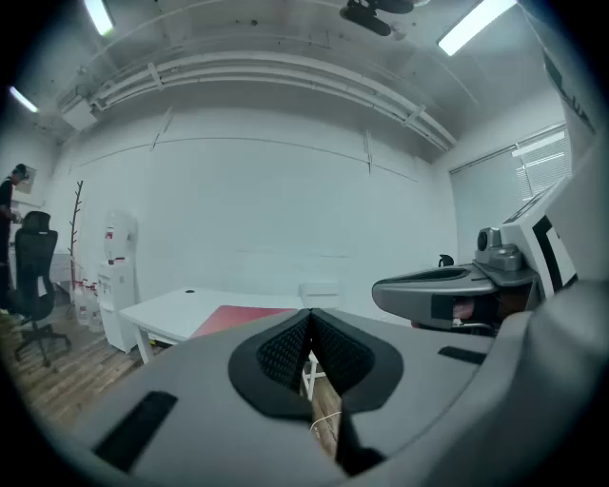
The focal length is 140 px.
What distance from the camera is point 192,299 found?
2.316 feet

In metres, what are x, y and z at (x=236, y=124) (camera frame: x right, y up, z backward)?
(-0.725, 1.220, -1.163)

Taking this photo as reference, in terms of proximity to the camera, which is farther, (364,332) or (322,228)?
(322,228)

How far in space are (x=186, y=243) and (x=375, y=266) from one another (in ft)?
5.98

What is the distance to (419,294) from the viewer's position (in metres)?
0.09

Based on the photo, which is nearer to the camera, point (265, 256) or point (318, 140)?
point (265, 256)

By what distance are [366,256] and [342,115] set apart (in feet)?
5.87

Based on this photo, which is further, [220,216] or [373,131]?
[373,131]

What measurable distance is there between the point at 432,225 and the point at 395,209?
2.817 feet

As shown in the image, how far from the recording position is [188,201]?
1.04 meters

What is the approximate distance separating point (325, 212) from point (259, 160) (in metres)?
0.80

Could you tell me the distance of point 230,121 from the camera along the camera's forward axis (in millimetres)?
1149

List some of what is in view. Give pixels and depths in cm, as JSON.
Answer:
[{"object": "mat", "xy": [243, 319], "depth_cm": 59.7}]

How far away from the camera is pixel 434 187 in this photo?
183.2 centimetres

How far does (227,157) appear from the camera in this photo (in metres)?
1.14

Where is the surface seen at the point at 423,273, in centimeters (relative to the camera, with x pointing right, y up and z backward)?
(12.3, -3.4, -12.4)

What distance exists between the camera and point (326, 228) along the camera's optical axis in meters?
1.33

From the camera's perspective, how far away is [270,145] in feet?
4.07
